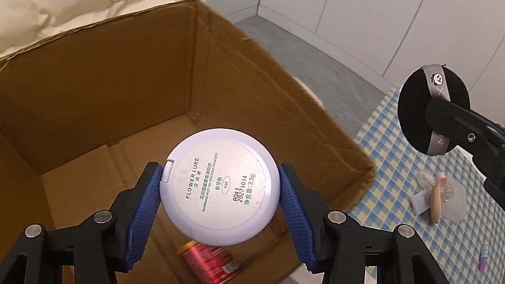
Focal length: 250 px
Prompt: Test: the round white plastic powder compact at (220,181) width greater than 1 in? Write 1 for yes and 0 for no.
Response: 1

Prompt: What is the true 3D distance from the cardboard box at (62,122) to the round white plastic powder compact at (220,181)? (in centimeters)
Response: 27.6

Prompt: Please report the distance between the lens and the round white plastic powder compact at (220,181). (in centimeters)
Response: 10.8

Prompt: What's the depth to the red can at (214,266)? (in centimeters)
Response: 23.3

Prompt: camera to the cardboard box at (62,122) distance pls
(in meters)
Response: 0.288

